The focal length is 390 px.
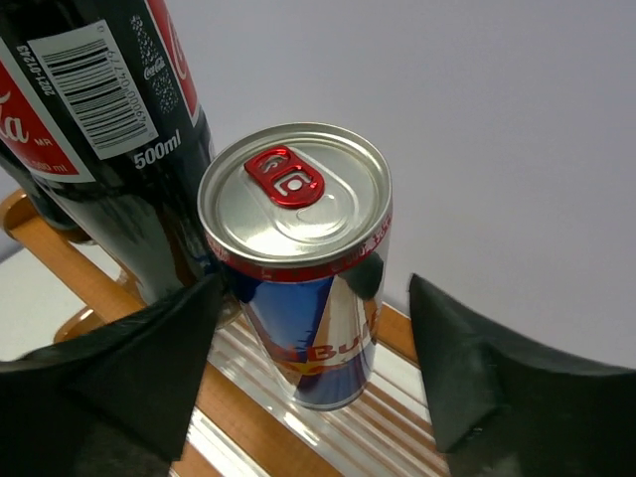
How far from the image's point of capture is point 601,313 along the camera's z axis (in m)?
0.33

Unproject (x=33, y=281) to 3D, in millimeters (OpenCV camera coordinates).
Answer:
(-448, 69, 591)

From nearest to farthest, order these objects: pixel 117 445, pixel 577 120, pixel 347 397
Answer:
pixel 117 445 → pixel 347 397 → pixel 577 120

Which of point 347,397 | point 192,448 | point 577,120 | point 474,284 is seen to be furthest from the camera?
point 474,284

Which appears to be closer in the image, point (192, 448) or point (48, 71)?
point (48, 71)

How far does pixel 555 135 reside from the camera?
26.5 centimetres

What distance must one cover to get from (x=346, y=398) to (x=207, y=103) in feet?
1.55

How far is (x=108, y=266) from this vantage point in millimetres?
249

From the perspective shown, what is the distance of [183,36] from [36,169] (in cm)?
42.1

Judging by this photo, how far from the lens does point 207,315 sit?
13.3 cm

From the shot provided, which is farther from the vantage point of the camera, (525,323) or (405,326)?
(525,323)

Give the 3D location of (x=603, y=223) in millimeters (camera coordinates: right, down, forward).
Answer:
(203, -10, 282)

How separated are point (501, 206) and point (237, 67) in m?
0.32

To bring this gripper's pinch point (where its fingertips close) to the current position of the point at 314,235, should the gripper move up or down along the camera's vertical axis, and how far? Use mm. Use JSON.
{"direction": "up", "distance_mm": 19}

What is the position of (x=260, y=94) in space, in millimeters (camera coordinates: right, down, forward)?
(-74, -161, 444)

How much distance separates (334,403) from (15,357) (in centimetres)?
54.8

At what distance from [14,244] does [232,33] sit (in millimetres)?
522

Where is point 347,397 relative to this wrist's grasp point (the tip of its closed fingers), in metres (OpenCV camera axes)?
(0.015, 0.053, 0.023)

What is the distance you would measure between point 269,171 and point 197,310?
52 mm

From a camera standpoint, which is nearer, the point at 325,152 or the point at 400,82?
the point at 325,152

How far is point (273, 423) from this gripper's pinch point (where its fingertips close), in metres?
0.08

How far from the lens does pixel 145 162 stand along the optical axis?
0.12m

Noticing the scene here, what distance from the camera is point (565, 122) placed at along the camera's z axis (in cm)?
25.5

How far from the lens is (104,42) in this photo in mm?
98

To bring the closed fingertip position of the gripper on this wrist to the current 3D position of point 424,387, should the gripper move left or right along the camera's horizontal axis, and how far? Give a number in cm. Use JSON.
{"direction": "right", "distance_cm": 3.6}

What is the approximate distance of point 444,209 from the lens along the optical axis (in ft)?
1.23

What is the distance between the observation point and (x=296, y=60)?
375mm
